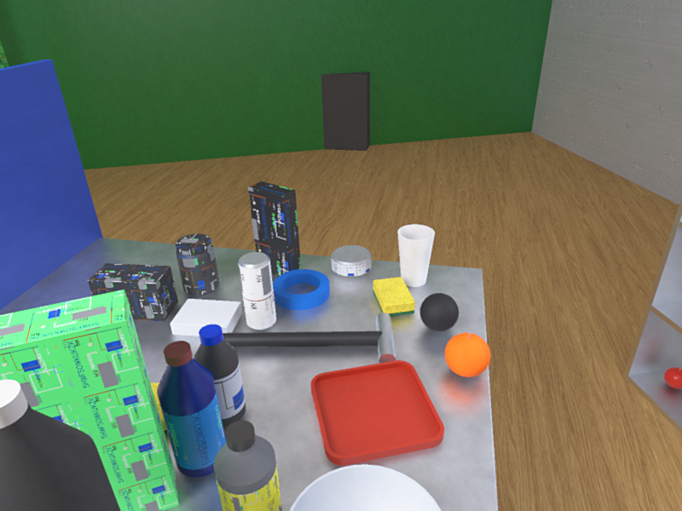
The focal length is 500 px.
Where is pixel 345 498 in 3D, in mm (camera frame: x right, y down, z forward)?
(5, 278, 575)

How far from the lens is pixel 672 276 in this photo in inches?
56.73

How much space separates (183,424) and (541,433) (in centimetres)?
118.9

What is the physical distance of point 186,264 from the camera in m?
0.957

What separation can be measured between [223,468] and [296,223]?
1.847ft

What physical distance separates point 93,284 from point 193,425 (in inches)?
17.29

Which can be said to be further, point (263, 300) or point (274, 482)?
point (263, 300)

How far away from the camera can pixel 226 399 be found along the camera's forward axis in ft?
2.236

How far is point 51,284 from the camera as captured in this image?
1.051 meters

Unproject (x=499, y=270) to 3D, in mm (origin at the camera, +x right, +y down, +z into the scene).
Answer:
(708, 66, 2239)

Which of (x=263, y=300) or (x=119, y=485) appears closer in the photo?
(x=119, y=485)

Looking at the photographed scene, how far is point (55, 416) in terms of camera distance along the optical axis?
1.590 feet

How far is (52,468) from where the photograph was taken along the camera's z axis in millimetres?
346

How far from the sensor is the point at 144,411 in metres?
0.521

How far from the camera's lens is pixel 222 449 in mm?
531

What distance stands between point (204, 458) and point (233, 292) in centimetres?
42.5

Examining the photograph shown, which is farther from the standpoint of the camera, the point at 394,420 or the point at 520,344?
the point at 520,344
